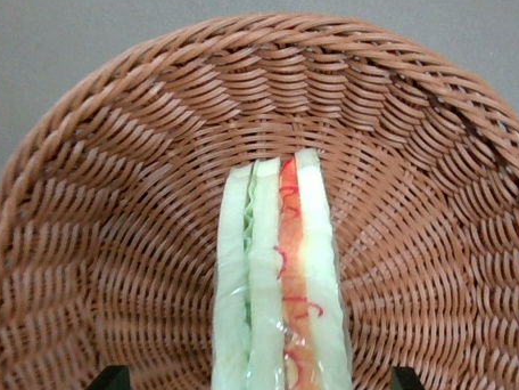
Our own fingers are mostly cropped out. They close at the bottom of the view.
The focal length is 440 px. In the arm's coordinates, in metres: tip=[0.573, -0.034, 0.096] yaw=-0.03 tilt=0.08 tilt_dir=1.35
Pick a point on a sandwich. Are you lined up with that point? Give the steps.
Sandwich: pixel (283, 352)
Going straight down, the gripper lands at: (263, 373)
Error right in the image ≈ 0.008 m
Error up in the image ≈ 0.010 m
Image right, in the arm's axes = (cos(yaw), sin(yaw)) = (cos(-0.03), sin(-0.03)) = (1.000, -0.030)
Image up, in the arm's axes = (-sin(yaw), cos(yaw)) = (0.030, 1.000)
Move = error right · image right + error up · image up = 0.008 · (1.000, -0.030) + 0.010 · (0.030, 1.000) = (0.008, 0.010) m
New position = tip + move = (0.573, -0.034) + (0.008, 0.010) = (0.581, -0.024) m
Distance to move = √(0.008² + 0.010²) = 0.013 m
Lined up (within 0.02 m)? 0.013 < 0.02, so yes
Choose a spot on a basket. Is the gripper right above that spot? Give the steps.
Basket: pixel (464, 214)
Going straight down, the gripper lands at: (263, 373)
Error right in the image ≈ 0.105 m
Error up in the image ≈ 0.053 m
Image right, in the arm's axes = (cos(yaw), sin(yaw)) = (cos(-0.03), sin(-0.03)) = (1.000, -0.030)
Image up, in the arm's axes = (-sin(yaw), cos(yaw)) = (0.030, 1.000)
Move = error right · image right + error up · image up = 0.105 · (1.000, -0.030) + 0.053 · (0.030, 1.000) = (0.107, 0.050) m
New position = tip + move = (0.573, -0.034) + (0.107, 0.050) = (0.680, 0.016) m
Distance to move = √(0.107² + 0.050²) = 0.118 m
Lined up (within 0.02 m)? 0.118 ≥ 0.02, so no
